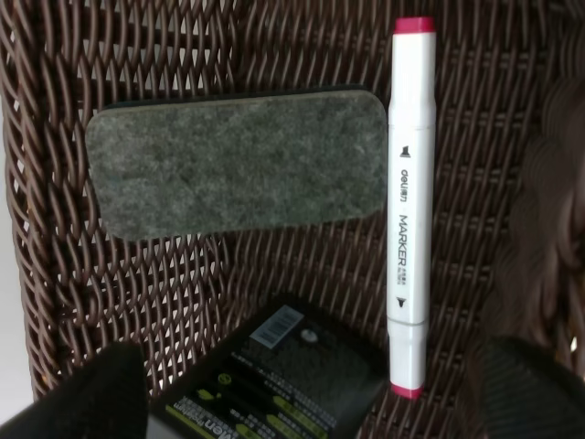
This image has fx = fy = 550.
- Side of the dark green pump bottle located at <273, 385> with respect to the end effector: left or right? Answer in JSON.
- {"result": "left"}
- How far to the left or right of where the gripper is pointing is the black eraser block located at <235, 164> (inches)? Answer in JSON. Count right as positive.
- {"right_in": -1.0}
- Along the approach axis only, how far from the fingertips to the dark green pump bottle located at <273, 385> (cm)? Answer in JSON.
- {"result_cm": 7.2}
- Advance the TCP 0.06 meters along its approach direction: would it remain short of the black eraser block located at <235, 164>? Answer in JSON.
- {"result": true}
